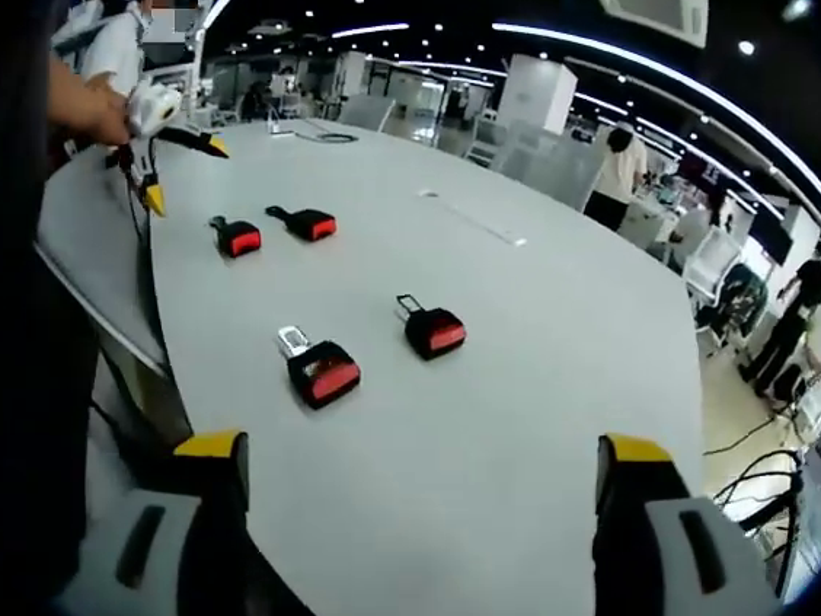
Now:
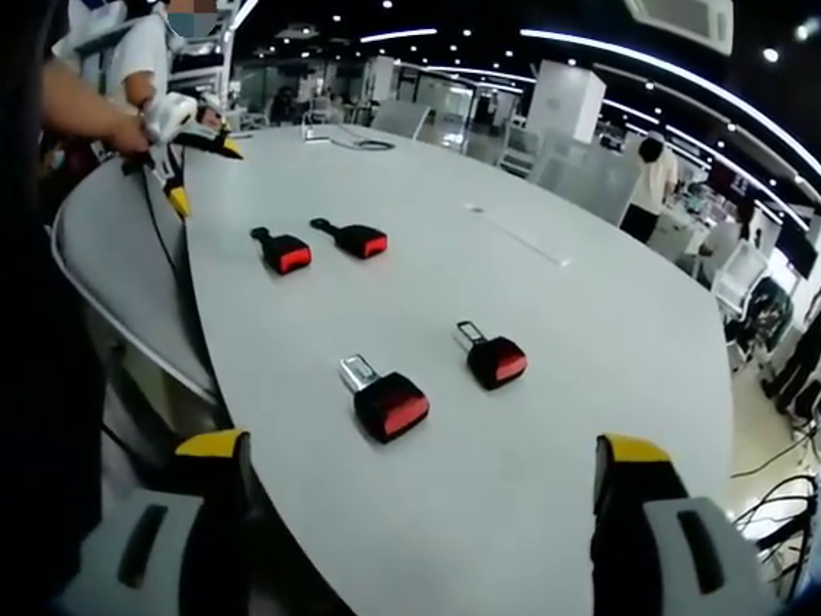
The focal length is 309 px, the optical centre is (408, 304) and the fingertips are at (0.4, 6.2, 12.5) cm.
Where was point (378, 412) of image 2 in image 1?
[308, 377]
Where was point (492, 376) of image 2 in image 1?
[427, 345]
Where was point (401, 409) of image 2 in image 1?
[330, 375]
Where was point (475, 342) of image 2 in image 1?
[412, 314]
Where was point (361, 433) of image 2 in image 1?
[293, 398]
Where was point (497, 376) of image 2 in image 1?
[432, 345]
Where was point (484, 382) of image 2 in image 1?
[420, 352]
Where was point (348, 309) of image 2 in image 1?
[293, 286]
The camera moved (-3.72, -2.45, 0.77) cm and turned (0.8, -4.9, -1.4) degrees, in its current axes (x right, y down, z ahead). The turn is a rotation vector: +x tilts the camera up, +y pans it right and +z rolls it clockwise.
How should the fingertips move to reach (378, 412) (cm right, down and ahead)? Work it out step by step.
Match in image 1: (308, 377)
Lens distortion: too large to triangulate
Estimated depth ≈ 22.4 cm
Right of the camera ≈ -2.3 cm
Down from the camera ≈ 8.2 cm
From the fingertips = (right, down, depth) - fingertips = (-2.3, 8.2, 22.4) - (0.4, 6.2, 12.5) = (-2.7, 2.0, 9.9) cm
Between the fingers? no
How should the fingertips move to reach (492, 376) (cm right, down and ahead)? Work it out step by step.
Match in image 1: (427, 345)
Lens distortion: too large to triangulate
Estimated depth ≈ 28.1 cm
Right of the camera ≈ 8.0 cm
Down from the camera ≈ 6.9 cm
From the fingertips = (right, down, depth) - fingertips = (8.0, 6.9, 28.1) - (0.4, 6.2, 12.5) = (7.6, 0.7, 15.6) cm
Between the fingers? no
